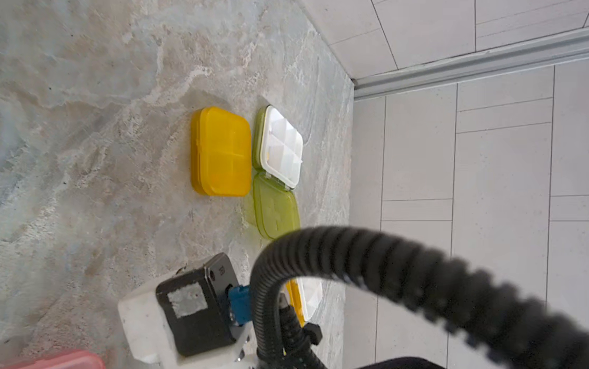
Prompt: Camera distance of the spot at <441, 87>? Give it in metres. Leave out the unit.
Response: 0.736

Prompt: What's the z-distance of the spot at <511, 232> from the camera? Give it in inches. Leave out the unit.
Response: 26.1

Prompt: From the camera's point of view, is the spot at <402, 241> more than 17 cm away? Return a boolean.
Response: False

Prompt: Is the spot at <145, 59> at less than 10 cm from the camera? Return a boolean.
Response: False

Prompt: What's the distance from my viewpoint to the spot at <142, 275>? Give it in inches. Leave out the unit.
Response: 9.2

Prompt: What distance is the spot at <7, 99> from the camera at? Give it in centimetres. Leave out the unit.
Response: 16.2

